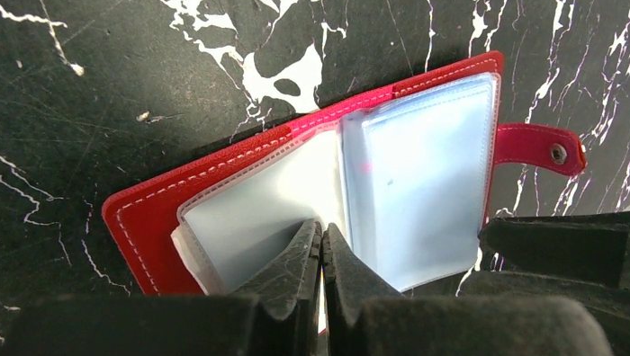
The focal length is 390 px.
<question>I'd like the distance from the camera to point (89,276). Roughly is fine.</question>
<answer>approximately 11 cm</answer>
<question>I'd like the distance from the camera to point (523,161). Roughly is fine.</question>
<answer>approximately 18 cm</answer>
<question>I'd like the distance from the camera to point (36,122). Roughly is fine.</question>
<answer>approximately 9 cm</answer>
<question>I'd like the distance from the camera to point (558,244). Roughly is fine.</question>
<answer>approximately 16 cm</answer>
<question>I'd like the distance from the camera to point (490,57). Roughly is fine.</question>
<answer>approximately 16 cm</answer>
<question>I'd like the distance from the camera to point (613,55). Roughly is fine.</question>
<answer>approximately 25 cm</answer>
